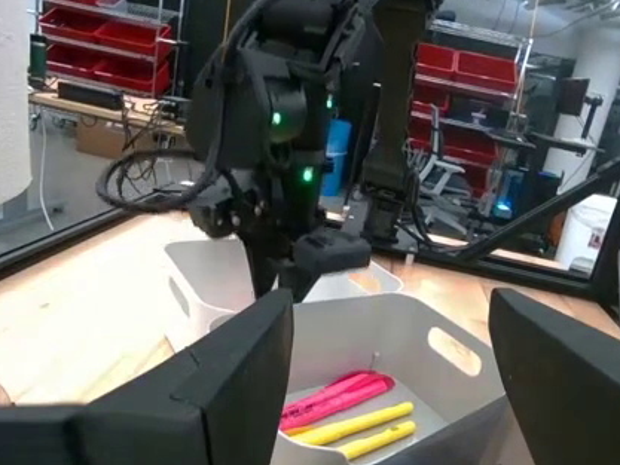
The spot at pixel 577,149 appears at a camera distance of 360.2 centimeters.
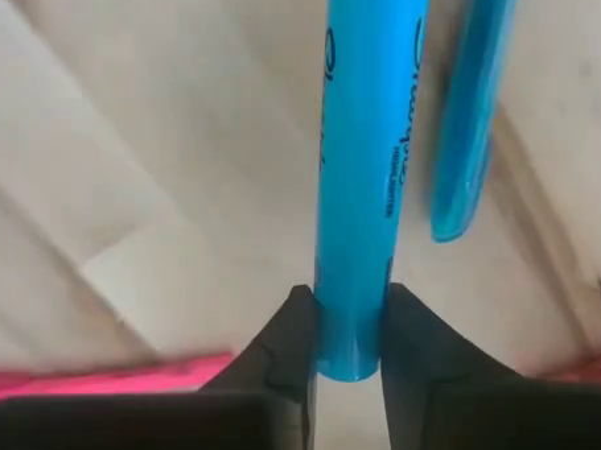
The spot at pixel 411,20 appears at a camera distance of 7.0 centimeters.
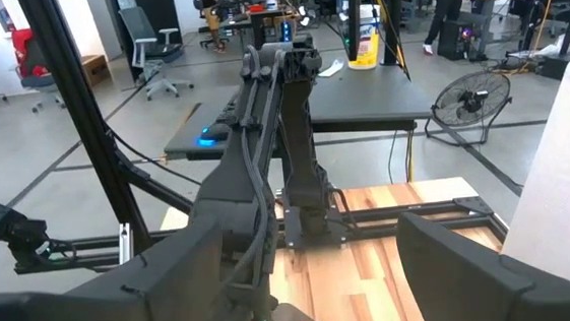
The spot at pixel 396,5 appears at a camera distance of 120.4 centimeters.
